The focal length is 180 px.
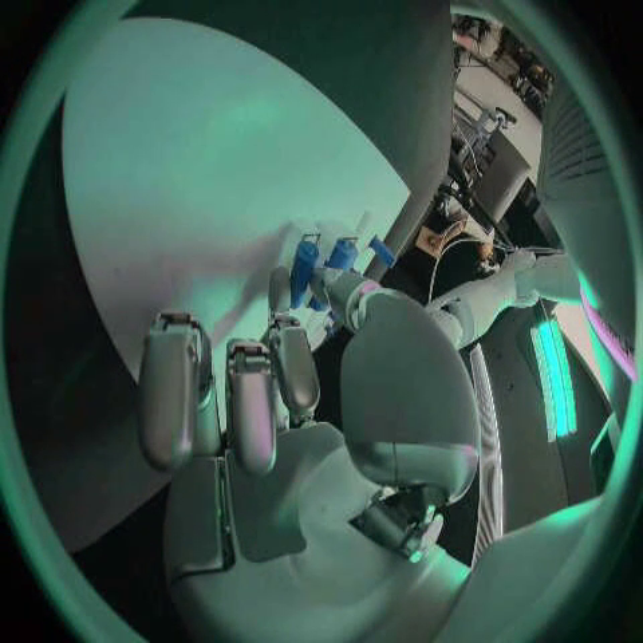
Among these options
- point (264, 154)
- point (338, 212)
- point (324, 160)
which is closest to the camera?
point (264, 154)

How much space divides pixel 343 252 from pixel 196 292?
4.19 inches

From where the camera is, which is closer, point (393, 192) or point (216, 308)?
point (216, 308)

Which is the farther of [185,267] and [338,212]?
[338,212]

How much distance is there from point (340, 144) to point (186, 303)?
122mm

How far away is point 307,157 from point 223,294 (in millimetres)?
82

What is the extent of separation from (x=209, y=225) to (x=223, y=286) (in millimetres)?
35

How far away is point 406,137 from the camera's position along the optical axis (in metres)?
0.14

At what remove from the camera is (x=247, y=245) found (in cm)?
9.6

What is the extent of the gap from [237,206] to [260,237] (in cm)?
2.5

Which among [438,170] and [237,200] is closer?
[237,200]

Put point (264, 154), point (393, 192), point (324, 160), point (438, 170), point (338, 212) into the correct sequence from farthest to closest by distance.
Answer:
point (438, 170)
point (393, 192)
point (338, 212)
point (324, 160)
point (264, 154)

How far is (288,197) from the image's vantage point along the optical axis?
3.79 inches

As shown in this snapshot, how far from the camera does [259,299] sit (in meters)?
0.14

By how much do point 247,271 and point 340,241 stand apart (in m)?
0.07

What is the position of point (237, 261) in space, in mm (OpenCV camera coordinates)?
(-46, -28, 98)

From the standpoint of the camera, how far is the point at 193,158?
0.152 ft

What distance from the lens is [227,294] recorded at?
0.11 m

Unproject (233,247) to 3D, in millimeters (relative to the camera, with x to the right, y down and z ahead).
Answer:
(-45, -32, 89)

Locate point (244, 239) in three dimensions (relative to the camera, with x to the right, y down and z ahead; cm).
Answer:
(-4.0, -3.6, 9.2)

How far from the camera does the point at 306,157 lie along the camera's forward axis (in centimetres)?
8.5

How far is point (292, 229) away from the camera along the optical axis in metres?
0.12

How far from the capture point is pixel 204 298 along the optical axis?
92 millimetres
